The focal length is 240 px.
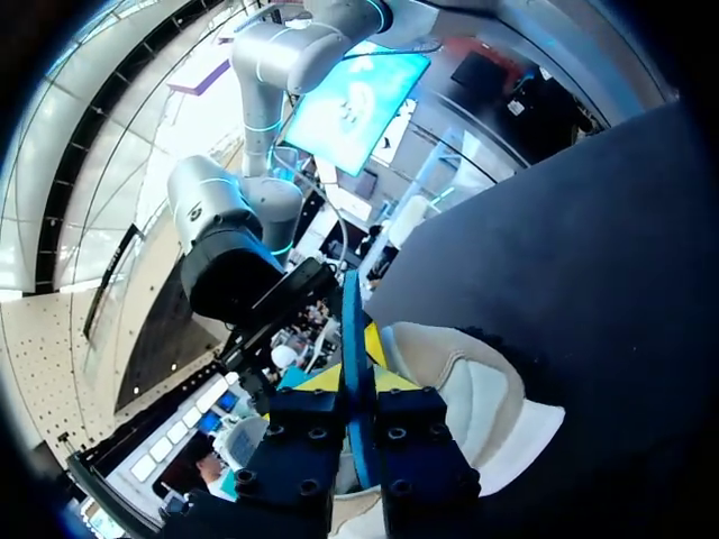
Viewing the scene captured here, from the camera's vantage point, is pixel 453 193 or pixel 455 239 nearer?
pixel 455 239

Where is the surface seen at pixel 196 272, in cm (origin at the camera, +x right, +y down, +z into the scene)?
(-10.7, -0.2, 13.2)

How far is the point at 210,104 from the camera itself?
3.058 metres

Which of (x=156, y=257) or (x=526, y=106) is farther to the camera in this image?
(x=156, y=257)

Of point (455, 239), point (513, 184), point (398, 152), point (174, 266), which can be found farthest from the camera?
point (174, 266)

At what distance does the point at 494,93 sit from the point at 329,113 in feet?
4.154

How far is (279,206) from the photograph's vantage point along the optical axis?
0.319 meters

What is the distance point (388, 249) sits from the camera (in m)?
2.224

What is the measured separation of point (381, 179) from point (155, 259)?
566.7cm

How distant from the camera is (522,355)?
15.2 cm

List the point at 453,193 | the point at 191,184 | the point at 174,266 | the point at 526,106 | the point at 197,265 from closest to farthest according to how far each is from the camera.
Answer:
the point at 197,265
the point at 191,184
the point at 526,106
the point at 453,193
the point at 174,266

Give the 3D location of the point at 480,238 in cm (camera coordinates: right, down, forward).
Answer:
(20.0, -6.0, 34.9)

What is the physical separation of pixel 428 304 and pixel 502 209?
209 mm

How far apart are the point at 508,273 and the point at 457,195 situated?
2.110 m

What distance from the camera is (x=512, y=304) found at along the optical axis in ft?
0.655

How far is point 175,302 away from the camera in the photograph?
482.6 cm

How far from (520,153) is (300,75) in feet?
5.844

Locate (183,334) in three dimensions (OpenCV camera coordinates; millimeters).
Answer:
(-4929, 1673, 5284)

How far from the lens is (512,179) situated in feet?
1.067

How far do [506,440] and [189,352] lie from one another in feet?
24.833

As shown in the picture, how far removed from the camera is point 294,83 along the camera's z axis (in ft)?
0.905

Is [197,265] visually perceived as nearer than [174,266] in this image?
Yes

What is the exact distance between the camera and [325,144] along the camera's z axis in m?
1.498
